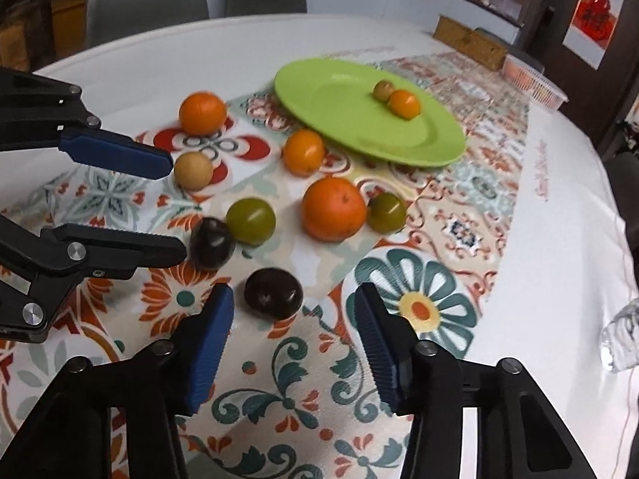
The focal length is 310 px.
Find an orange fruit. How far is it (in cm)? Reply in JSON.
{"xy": [332, 207], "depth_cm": 17.0}
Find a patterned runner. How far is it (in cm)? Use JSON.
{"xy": [293, 427], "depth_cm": 11.2}
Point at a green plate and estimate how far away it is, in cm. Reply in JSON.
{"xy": [329, 93], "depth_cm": 32.2}
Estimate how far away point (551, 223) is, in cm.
25.8
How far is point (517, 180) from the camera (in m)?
0.300
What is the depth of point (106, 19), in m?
0.588
